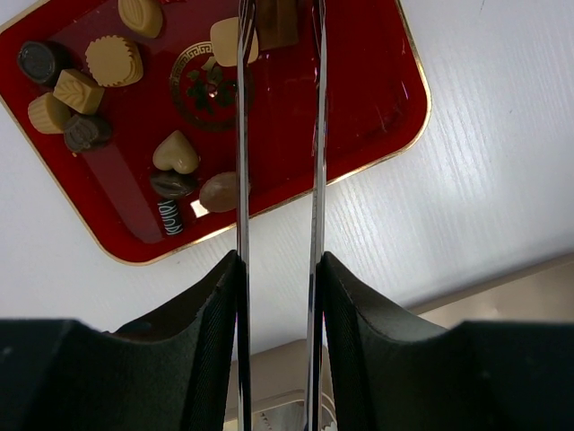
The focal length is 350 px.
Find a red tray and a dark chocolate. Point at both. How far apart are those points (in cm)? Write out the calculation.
Red tray: pixel (379, 101), depth ≈ 22.3 cm
Dark chocolate: pixel (170, 184), depth ≈ 23.8 cm
Offset across the image ≈ 14.7 cm
Depth offset = 23.8 − 22.3 = 1.5 cm
Straight-line distance = √(offset across the image² + depth offset²) = √(14.7² + 1.5²) = 14.8 cm
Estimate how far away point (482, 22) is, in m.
0.207
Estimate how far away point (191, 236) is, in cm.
24.8
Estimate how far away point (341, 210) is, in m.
0.250
